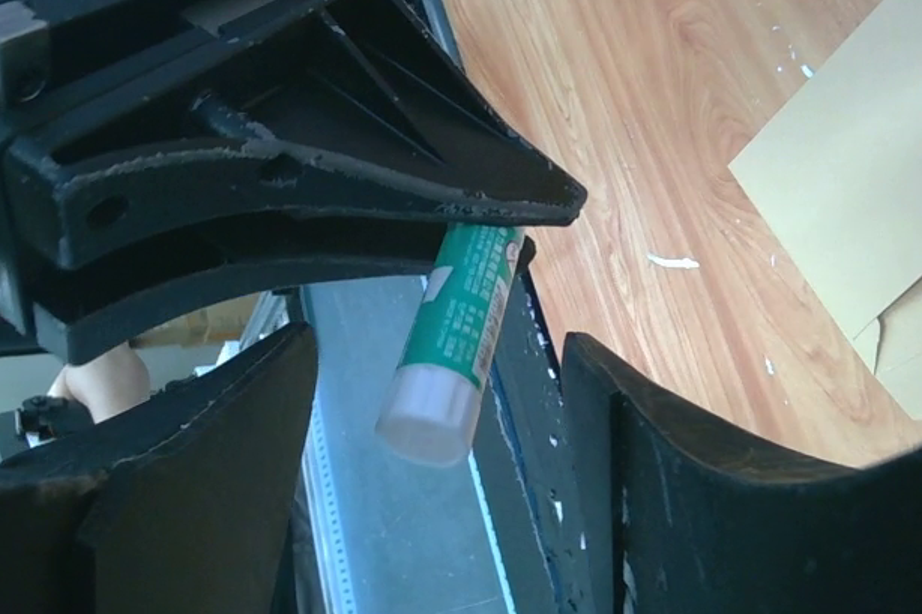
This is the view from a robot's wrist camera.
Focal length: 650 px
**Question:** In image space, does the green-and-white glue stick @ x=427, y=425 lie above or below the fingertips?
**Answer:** Below.

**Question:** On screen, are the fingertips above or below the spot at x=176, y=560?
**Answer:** Above.

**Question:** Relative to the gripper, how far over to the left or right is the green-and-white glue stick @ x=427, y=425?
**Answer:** Left: 0.1 cm.

